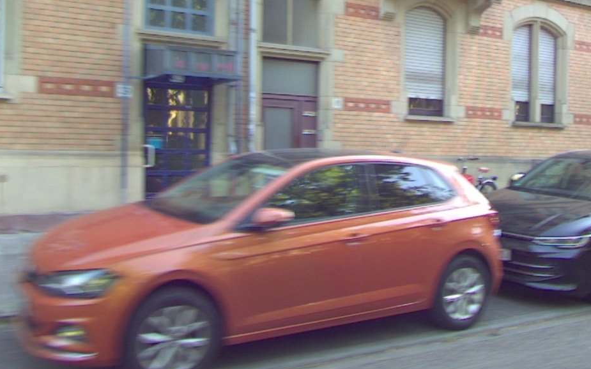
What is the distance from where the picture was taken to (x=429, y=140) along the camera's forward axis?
1234 cm

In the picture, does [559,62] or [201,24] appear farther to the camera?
[559,62]

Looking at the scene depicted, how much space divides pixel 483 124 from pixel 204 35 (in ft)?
20.8

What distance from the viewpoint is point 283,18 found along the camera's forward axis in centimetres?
1074

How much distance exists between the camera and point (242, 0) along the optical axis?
33.4 feet

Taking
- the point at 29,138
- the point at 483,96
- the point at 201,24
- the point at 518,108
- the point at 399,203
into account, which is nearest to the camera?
the point at 399,203

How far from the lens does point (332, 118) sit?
11194 mm

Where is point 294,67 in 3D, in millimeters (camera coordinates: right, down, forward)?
(-18, -1975, 10988)

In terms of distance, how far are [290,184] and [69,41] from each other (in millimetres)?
5677

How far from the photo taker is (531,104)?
13.9 m

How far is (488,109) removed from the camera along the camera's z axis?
1307cm

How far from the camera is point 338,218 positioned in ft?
15.5

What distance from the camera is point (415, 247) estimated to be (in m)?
5.04

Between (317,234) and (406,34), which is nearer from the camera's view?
(317,234)

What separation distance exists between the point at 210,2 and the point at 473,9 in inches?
223

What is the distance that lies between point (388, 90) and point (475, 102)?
2294 mm

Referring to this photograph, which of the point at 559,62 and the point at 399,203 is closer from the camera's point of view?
the point at 399,203

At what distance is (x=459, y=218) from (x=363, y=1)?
23.0 feet

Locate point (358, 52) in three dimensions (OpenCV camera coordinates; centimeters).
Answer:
(116, -233, 1136)

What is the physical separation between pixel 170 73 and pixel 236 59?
1060 mm

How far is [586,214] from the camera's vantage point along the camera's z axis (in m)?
6.20

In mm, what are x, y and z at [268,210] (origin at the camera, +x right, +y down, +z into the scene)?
(-182, 168, 4294)

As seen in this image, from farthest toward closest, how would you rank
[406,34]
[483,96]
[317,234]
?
[483,96] → [406,34] → [317,234]
